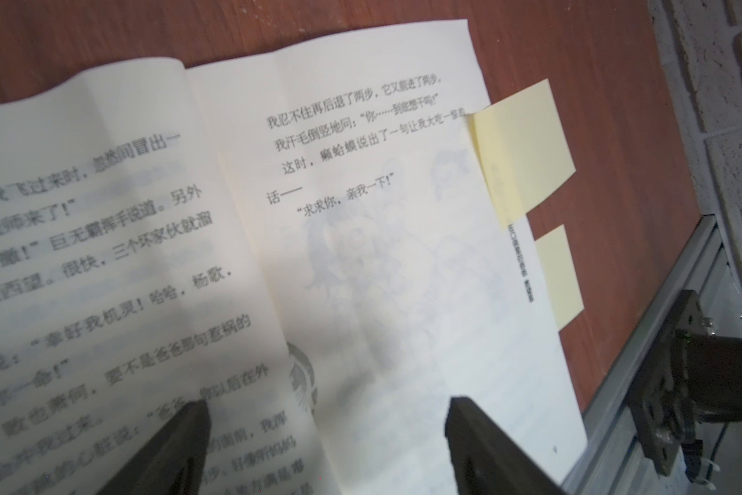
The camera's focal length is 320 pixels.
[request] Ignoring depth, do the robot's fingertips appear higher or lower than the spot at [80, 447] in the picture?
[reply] higher
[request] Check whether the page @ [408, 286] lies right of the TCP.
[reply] yes
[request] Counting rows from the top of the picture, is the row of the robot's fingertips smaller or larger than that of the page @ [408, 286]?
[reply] larger
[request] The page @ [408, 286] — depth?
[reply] roughly 0.143 m
